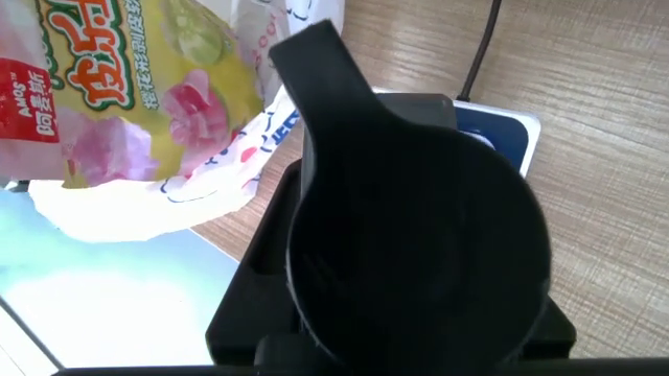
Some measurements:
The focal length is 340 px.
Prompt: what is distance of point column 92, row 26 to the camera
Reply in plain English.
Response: Its depth is about 19.9 centimeters.

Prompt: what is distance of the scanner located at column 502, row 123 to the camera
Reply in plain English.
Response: Its depth is about 21.5 centimeters.

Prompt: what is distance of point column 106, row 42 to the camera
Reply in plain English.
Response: Its depth is about 20.3 centimeters.

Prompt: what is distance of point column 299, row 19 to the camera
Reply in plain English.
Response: Its depth is about 23.6 centimeters.

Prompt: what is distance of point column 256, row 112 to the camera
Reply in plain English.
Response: Its depth is about 30.6 centimeters.

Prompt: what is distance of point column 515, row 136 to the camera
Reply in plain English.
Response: Its depth is about 21.2 centimeters.

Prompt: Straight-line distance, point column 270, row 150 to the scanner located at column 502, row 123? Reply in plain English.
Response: Looks like 16.9 centimeters.

